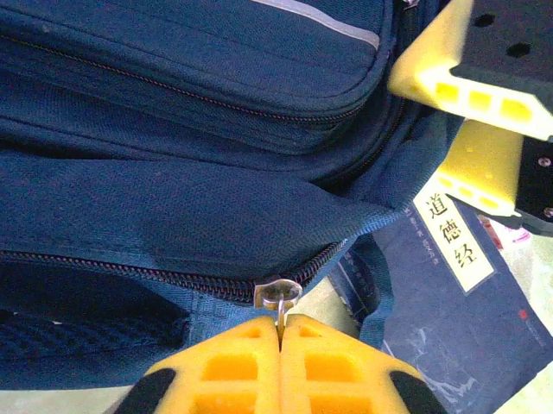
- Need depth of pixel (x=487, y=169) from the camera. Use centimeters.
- Estimated at 16.7 cm.
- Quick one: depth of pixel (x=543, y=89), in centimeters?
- Pixel (x=543, y=89) sits about 9.3 cm away.
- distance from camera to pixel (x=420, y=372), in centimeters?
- That's 23.8 cm.
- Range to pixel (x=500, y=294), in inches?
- The depth is 10.3 in.
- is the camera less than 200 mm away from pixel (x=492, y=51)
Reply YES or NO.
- YES
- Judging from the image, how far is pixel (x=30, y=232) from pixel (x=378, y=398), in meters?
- Around 0.114 m, point to point.
